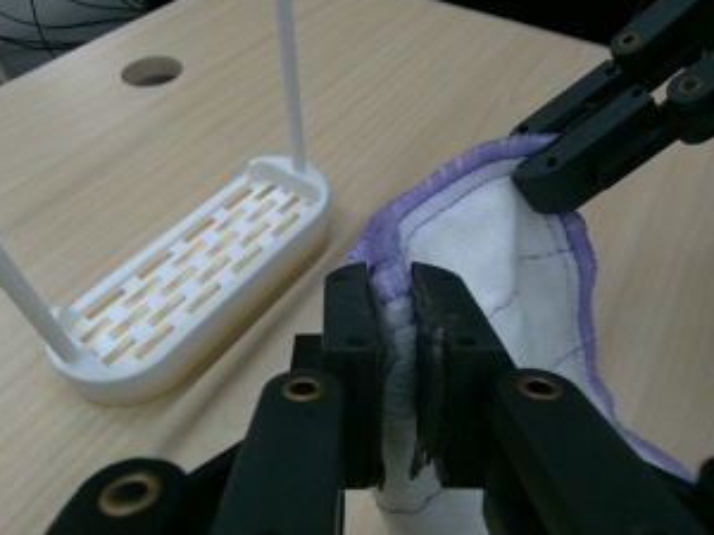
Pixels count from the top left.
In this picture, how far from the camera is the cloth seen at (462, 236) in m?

0.117 metres

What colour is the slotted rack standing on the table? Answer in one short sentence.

The slotted rack is white.

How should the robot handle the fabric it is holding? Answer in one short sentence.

Keep a firm grip on its edge and move slowly so it doesn't slip or snag.

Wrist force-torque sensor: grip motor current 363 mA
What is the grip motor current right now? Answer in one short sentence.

The grip motor current is 363 mA.

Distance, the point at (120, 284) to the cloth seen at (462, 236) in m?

0.201 metres

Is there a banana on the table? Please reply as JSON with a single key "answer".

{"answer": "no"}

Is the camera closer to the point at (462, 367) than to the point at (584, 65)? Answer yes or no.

yes

